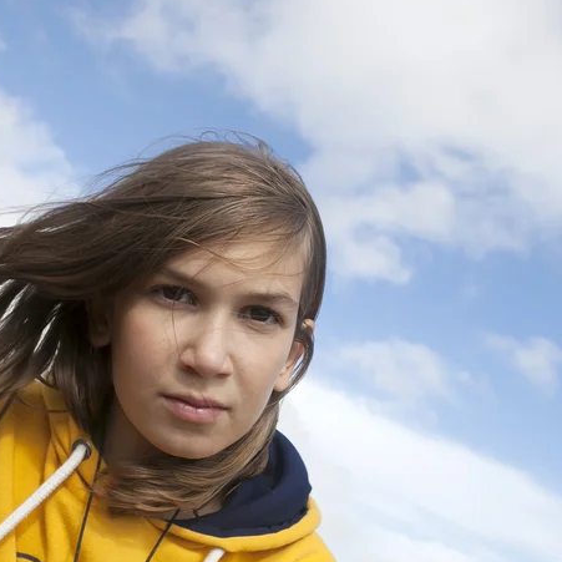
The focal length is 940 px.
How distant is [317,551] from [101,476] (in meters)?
0.57

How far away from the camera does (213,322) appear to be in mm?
2045

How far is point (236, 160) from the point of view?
2.34 metres

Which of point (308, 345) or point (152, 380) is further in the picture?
point (308, 345)

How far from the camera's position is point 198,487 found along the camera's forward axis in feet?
7.33

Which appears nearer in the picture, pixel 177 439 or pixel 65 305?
pixel 177 439

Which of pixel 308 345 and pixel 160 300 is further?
pixel 308 345

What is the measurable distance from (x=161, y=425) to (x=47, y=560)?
0.42m

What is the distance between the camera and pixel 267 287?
212 cm

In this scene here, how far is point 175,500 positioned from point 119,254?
587mm

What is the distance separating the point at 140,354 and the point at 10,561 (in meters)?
0.56

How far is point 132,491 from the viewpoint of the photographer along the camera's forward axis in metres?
2.20

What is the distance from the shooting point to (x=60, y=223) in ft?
7.89

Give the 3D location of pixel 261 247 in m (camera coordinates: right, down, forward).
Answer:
(-0.05, -0.08, 2.17)

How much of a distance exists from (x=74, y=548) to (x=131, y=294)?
601 mm

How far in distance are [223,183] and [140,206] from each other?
0.21 metres

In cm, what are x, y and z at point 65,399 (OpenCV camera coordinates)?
(-55, 30, 241)

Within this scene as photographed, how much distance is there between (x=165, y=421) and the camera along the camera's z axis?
209cm

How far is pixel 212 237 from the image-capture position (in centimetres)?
213

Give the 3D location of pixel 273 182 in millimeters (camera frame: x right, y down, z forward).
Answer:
(-19, -245, 2333)

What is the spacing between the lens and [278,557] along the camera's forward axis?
2.28m
